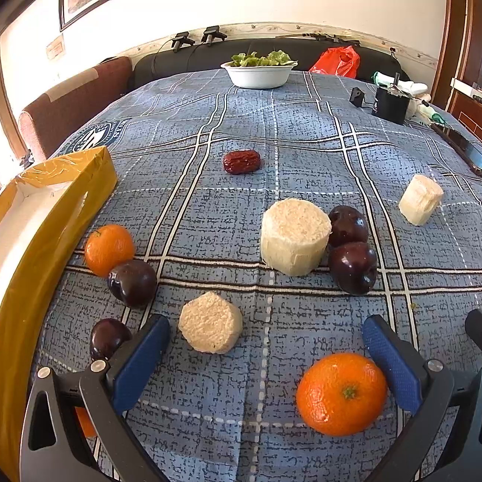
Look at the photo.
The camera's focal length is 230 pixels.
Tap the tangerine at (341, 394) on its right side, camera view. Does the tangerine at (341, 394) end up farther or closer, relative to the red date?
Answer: closer
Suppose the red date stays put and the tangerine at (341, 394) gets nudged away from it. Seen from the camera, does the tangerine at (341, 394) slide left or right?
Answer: right
